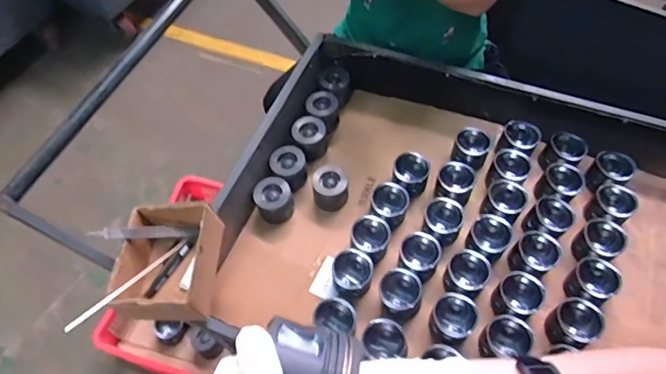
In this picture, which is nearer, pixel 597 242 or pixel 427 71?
pixel 597 242

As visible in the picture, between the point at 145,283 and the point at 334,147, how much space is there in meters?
0.57

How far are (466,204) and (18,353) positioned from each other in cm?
146.2

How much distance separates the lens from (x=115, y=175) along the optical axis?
68.49 inches

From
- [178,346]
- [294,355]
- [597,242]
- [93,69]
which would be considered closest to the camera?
[294,355]

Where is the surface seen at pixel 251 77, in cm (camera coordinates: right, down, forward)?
(-35.4, -47.7, 200.9)

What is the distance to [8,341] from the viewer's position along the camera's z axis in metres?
1.49

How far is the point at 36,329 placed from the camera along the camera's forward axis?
4.981 ft

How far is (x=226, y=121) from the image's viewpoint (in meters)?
1.74

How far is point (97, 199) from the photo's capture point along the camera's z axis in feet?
5.65

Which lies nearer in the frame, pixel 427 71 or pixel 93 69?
pixel 427 71

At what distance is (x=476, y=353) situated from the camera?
90.6cm

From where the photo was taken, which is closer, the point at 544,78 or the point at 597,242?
the point at 597,242

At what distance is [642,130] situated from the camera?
3.303 feet

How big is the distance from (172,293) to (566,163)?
2.882 feet

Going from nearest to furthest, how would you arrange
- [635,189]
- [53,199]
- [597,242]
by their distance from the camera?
[597,242] → [635,189] → [53,199]

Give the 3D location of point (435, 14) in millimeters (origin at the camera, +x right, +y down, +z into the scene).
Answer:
(260, -438, 1174)

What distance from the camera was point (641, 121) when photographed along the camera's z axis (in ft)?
3.27

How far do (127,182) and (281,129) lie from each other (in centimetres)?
95.0

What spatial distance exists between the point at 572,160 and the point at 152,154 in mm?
1419

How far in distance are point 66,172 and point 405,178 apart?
1.30 metres

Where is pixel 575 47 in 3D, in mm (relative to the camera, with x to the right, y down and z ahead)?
(692, -397, 1325)

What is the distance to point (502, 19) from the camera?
136.3 cm
